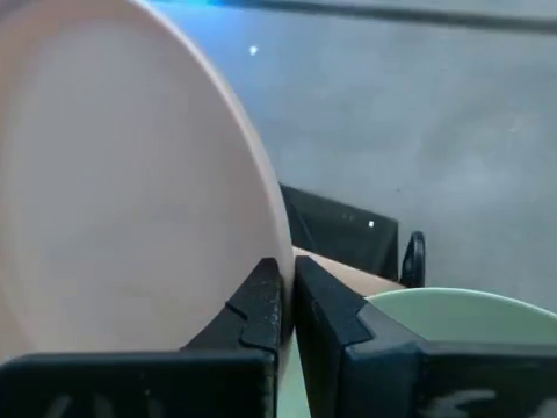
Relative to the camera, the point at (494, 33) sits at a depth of 145 cm.
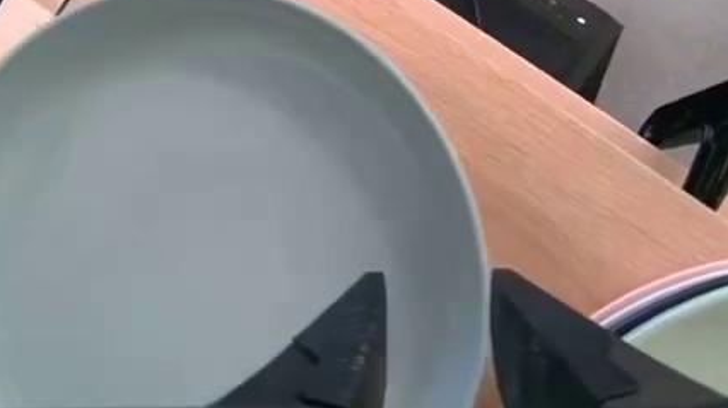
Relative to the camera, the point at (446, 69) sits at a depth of 18 cm.
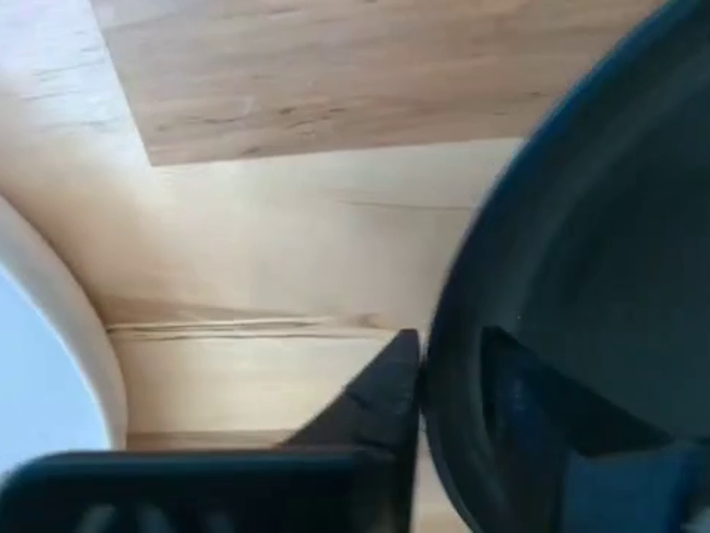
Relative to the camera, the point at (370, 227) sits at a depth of 12 cm.
